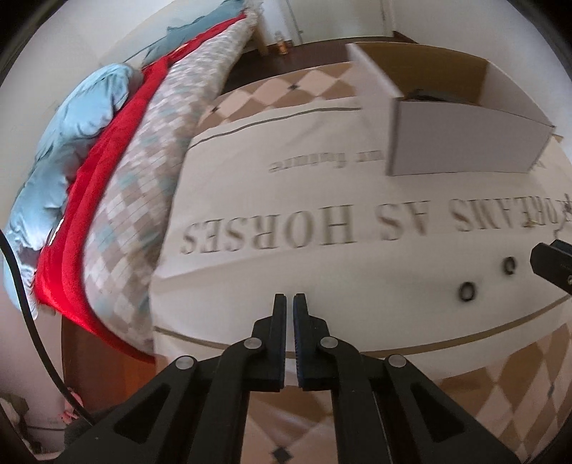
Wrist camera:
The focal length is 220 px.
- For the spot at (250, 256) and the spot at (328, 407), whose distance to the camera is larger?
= spot at (250, 256)
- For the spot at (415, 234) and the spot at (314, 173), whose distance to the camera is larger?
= spot at (314, 173)
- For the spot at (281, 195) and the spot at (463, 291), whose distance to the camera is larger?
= spot at (281, 195)
